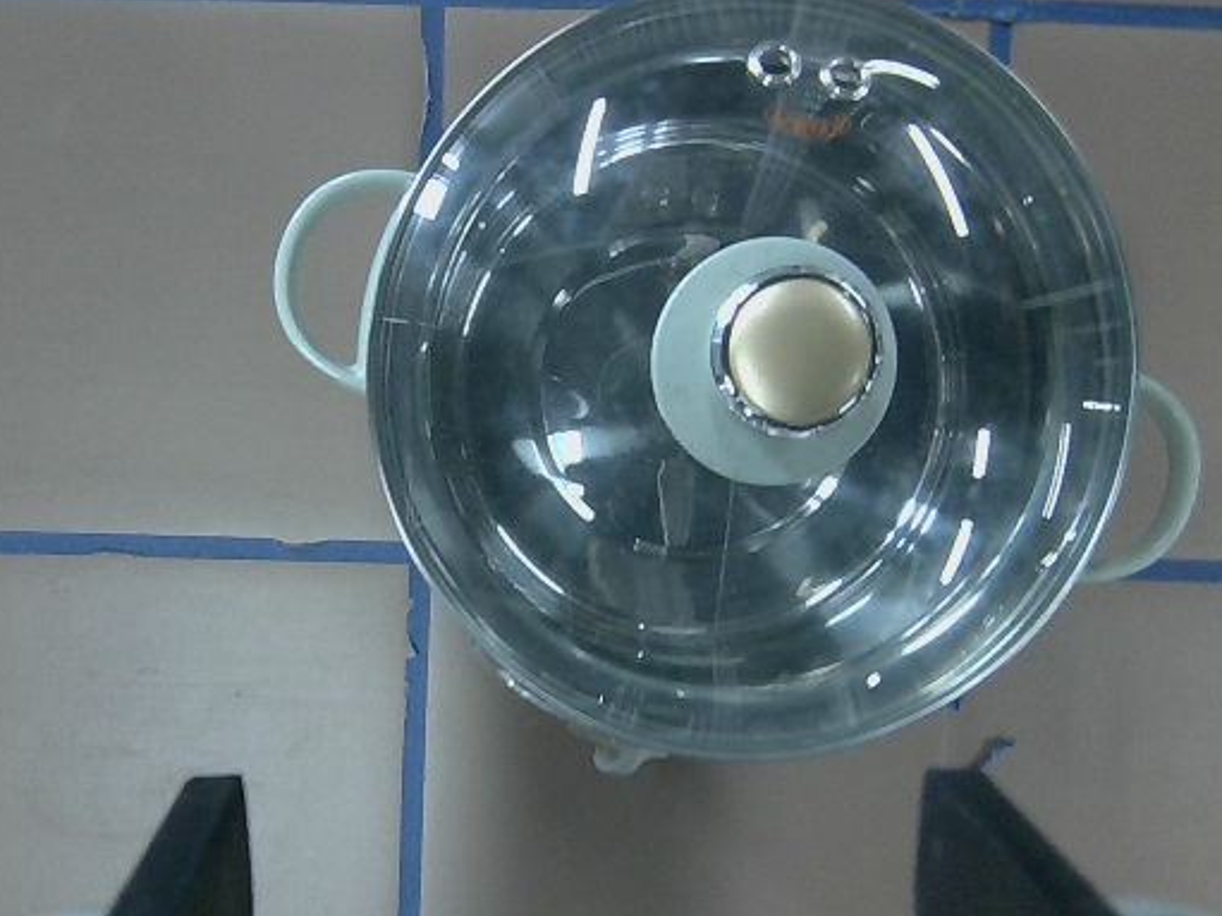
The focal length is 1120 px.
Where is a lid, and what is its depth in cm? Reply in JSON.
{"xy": [754, 319], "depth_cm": 28.7}
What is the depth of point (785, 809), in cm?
49.7
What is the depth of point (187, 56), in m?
0.47
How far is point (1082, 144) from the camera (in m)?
0.47
